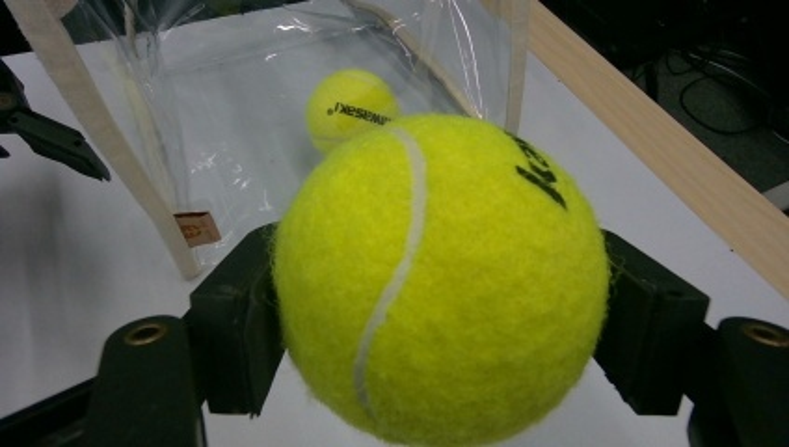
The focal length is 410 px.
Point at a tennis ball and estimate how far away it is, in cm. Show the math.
Pixel: (352, 107)
Edge pixels: (307, 123), (386, 85)
Size in pixels = sqrt((386 - 307)^2 + (123 - 85)^2) = 88 px
Physical size: about 5.8 cm
Distance from the camera = focal length * physical size / size in pixels = 410 * 5.8 / 88 = 27.0 cm
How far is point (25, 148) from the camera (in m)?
0.294
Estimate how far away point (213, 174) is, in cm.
29.5
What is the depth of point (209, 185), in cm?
28.9
